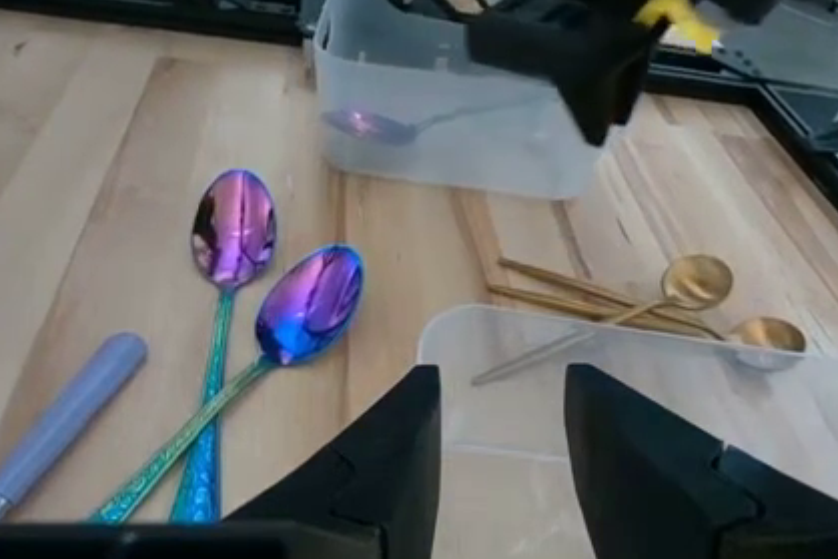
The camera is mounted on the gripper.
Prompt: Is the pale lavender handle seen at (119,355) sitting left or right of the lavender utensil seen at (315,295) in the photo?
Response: Left.

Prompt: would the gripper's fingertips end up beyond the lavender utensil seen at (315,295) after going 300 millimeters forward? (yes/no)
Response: Yes.

